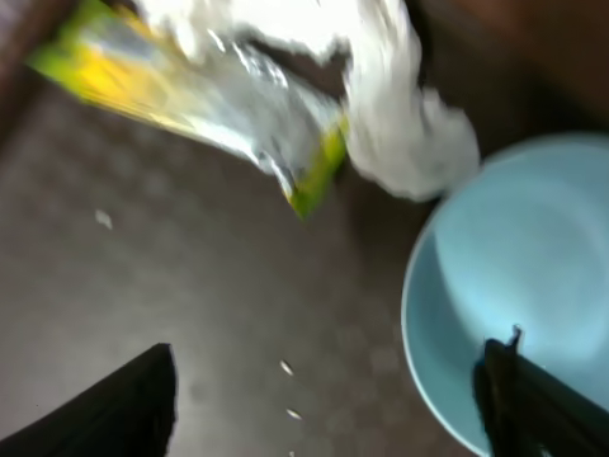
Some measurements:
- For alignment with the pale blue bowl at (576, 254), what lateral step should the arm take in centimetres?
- 11.8cm right
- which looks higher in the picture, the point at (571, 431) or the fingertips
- the fingertips
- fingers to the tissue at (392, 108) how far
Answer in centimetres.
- 11.3cm
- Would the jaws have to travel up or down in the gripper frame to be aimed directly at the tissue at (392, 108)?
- up
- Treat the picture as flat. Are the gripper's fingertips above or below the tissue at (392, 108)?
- below
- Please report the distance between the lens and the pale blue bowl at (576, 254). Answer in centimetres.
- 18.8cm
